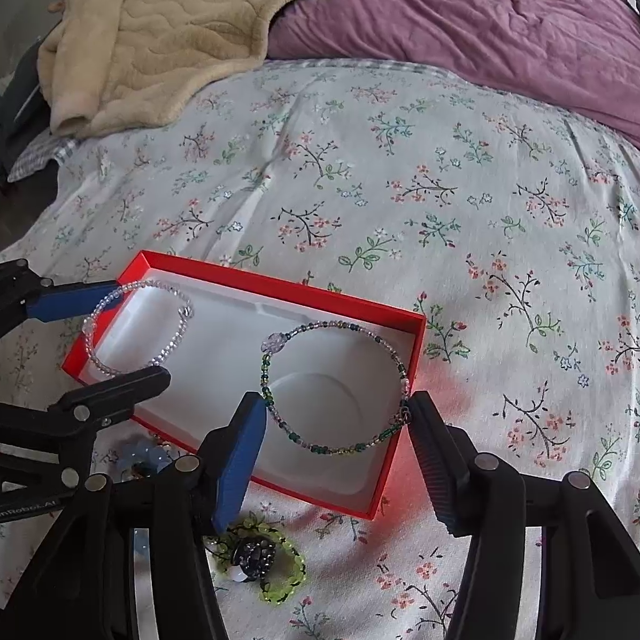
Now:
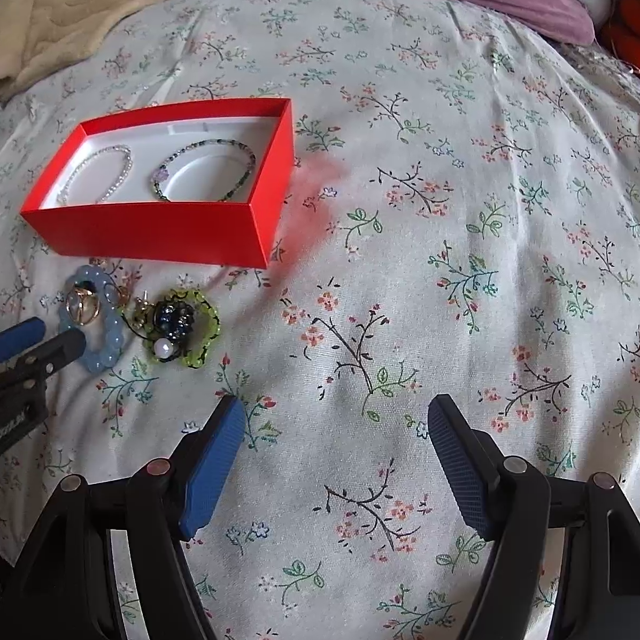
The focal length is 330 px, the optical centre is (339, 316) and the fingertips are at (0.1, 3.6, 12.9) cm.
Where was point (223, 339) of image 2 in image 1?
[307, 585]
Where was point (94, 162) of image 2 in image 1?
[155, 304]
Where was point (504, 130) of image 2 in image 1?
[630, 324]
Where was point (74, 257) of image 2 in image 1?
[131, 422]
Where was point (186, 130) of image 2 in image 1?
[281, 315]
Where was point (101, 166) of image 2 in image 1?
[163, 312]
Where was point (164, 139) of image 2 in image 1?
[251, 314]
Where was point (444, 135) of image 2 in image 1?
[573, 337]
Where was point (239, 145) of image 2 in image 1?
[354, 369]
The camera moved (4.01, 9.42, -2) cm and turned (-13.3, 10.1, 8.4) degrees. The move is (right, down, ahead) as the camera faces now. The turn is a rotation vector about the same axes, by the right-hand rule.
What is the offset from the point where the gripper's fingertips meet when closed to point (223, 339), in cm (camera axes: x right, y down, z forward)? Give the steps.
Match in image 1: (307, 585)
Lens distortion: too large to triangulate
Depth by eye ≈ 17.1 cm
Right of the camera ≈ -6.3 cm
Down from the camera ≈ 1.3 cm
Offset = (right, down, depth) - fingertips = (-6.3, 1.3, 17.1) - (0.1, 3.6, 12.9) = (-6.4, -2.3, 4.2) cm
If I closed now, would that point be between the fingertips? no
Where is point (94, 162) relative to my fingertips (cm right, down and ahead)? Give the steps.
Match in image 1: (155, 304)
Lens distortion: too large to triangulate
Depth by eye ≈ 17.3 cm
Right of the camera ≈ -18.1 cm
Down from the camera ≈ -11.3 cm
Offset = (right, down, depth) - fingertips = (-18.1, -11.3, 17.3) - (0.1, 3.6, 12.9) = (-18.2, -14.9, 4.4) cm
If I closed now, would that point be between the fingertips? no
